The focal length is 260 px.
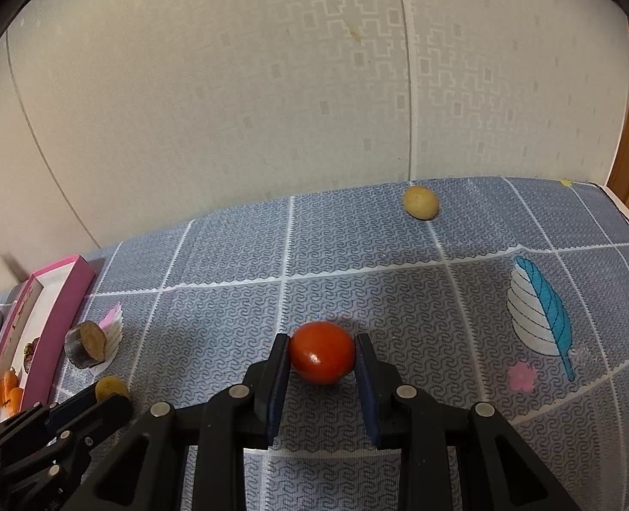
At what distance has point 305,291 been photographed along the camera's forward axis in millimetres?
167

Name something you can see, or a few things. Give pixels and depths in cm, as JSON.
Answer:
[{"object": "red tomato", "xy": [322, 352], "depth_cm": 10.3}, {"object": "pale yellow round fruit", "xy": [421, 202], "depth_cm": 18.4}, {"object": "blue-grey patterned cloth", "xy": [365, 247], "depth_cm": 18.4}]

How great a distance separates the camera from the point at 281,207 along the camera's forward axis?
0.227 meters

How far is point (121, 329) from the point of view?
0.164 metres

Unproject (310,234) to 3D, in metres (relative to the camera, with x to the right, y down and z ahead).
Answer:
(-0.003, -0.016, 0.200)

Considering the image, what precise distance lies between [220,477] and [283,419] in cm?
8.3

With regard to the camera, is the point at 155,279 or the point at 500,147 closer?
the point at 155,279

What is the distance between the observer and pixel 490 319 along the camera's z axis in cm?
13.4

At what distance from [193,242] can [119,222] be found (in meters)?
0.134

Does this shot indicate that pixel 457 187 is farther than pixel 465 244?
Yes

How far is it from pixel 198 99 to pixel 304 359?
0.680ft

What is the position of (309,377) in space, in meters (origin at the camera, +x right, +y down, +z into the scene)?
(-0.002, 0.053, 0.105)

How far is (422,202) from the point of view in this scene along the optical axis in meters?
0.184

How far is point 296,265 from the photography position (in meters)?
0.182

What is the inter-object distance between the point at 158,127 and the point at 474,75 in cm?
28.5

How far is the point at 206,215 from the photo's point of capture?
0.237m

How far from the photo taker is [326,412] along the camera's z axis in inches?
4.58

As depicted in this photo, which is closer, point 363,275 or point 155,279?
point 363,275
